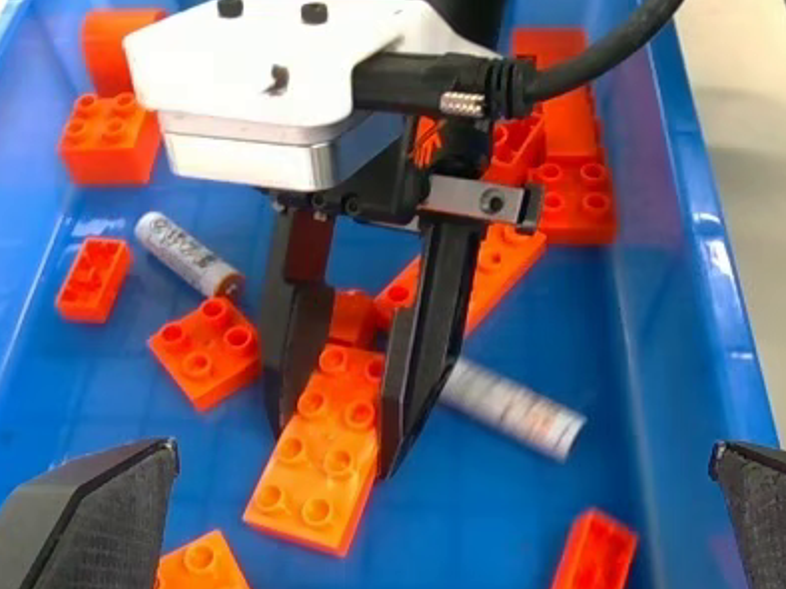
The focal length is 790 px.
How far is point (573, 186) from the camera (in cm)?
26.9
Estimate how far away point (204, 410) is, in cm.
24.1
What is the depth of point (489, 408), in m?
0.228
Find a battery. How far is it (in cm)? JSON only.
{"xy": [481, 394], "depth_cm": 22.9}
